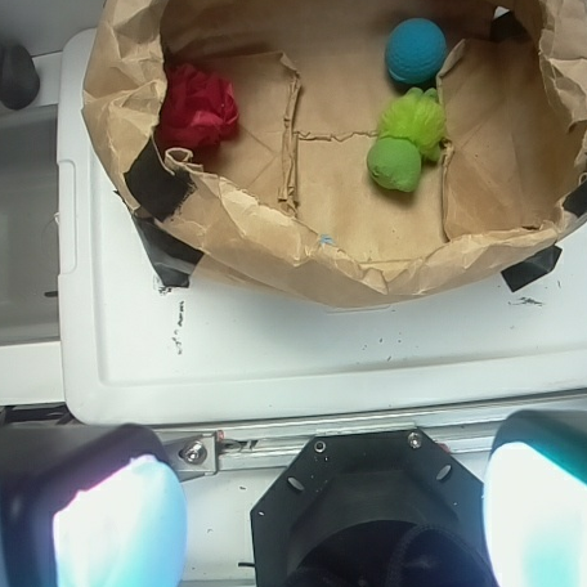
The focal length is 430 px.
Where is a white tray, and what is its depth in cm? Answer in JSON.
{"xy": [350, 348], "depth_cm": 28.7}
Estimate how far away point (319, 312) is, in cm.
29.0
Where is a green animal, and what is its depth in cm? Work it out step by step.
Pixel: (406, 140)
Edge pixels: (379, 128), (439, 149)
Size in pixels = √((439 − 379)² + (149 − 128)²) = 64 px
True size ≈ 4.2 cm
Distance from the camera = focal length × true size / size in pixels = 430 × 4.2 / 64 = 28.2 cm
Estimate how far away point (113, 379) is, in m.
0.291
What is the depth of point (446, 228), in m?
0.286
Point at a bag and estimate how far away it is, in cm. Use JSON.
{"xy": [312, 249], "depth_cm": 16.3}
